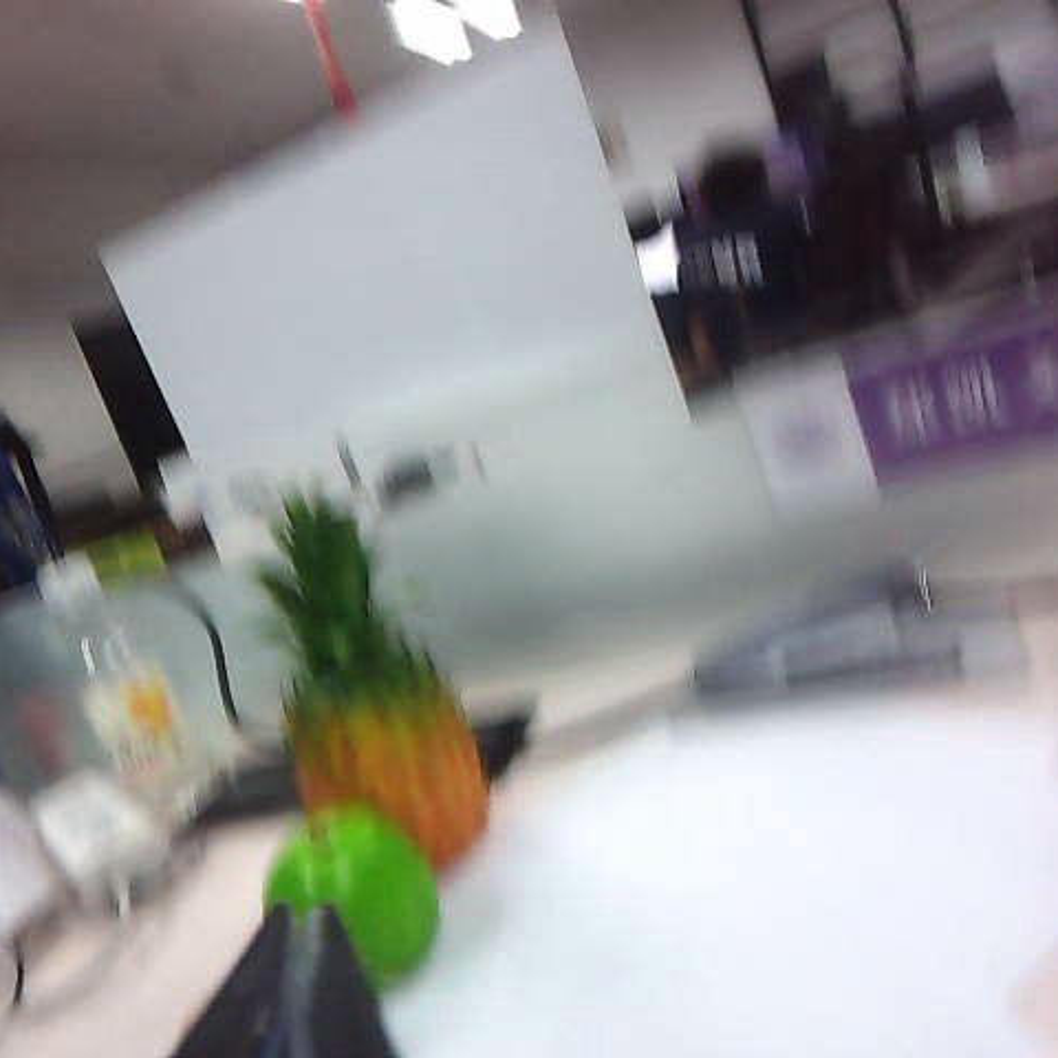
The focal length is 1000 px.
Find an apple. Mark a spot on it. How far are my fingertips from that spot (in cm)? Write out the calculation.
Where the fingertips would meet: at (302, 916), depth ≈ 9.6 cm
Apple: at (364, 884), depth ≈ 43.8 cm
Ahead = object depth - fingertip depth = 43.8 - 9.6 = 34.2 cm
Right of the fingertips ≈ -0.5 cm
Down from the fingertips ≈ 11.9 cm
Distance = √(ahead² + right² + down²) = √(34.2² + (-0.5)² + 11.9²) = 36.2 cm
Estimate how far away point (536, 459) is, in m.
0.680
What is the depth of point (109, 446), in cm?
493.3
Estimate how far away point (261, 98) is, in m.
4.826
